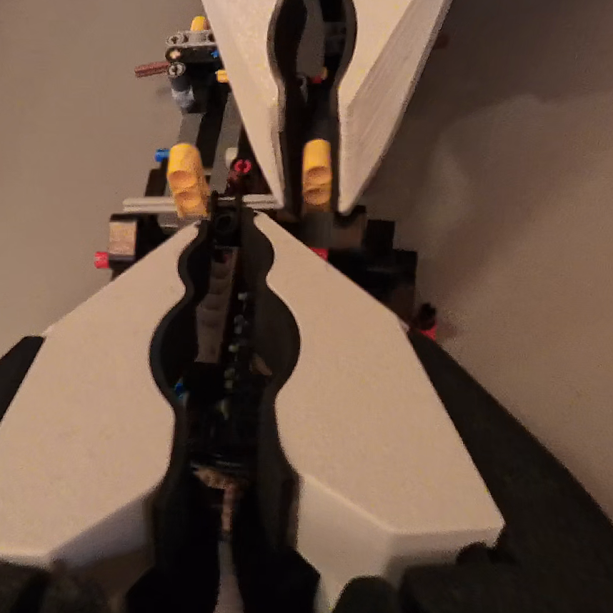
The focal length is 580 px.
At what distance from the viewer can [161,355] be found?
0.092m

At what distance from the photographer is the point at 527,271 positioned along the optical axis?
0.634 ft

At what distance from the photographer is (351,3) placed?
0.413 feet

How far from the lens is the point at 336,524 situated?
0.070 m

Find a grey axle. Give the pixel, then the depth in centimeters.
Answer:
(149, 203), 15.0 centimeters

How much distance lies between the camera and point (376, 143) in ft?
0.436

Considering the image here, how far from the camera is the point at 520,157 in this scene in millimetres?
212

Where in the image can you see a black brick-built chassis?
(379, 256)

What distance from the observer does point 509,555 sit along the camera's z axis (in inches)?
2.71
